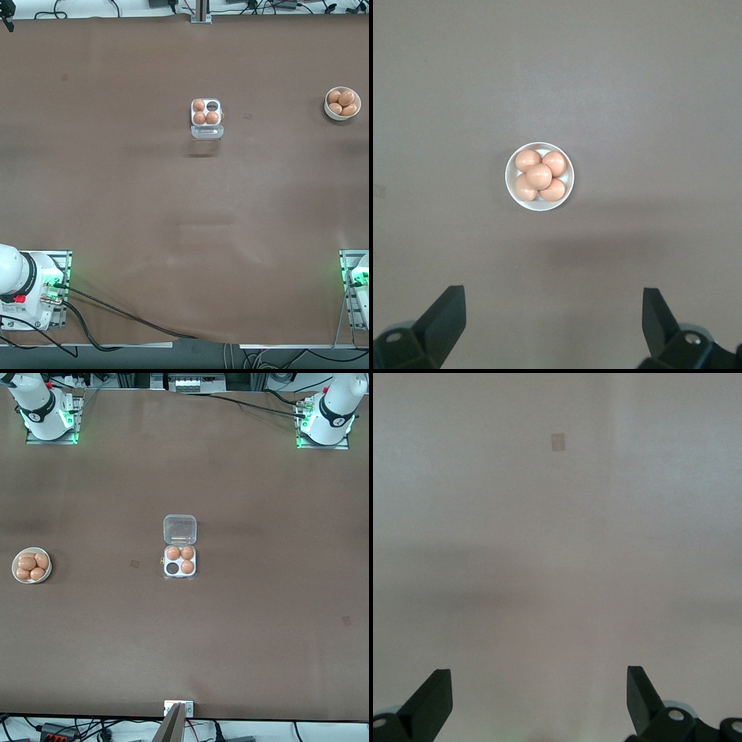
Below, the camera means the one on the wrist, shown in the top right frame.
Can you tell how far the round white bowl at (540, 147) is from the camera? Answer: 22 in
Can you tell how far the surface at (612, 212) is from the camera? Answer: 22 in
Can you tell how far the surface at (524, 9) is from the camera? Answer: 21 in
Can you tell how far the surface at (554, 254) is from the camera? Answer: 23 in
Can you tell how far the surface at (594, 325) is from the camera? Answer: 24 in
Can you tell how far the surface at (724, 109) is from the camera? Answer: 21 in
